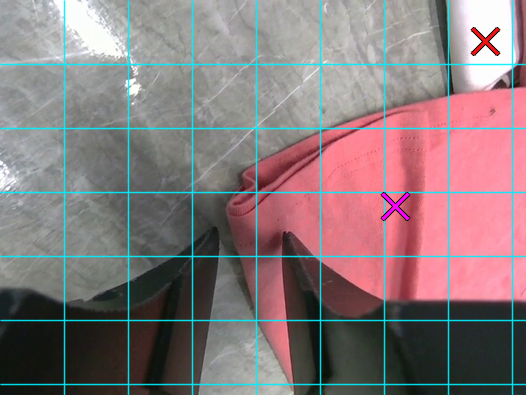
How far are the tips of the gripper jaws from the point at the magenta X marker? 94mm
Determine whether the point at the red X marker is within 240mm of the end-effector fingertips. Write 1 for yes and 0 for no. 1
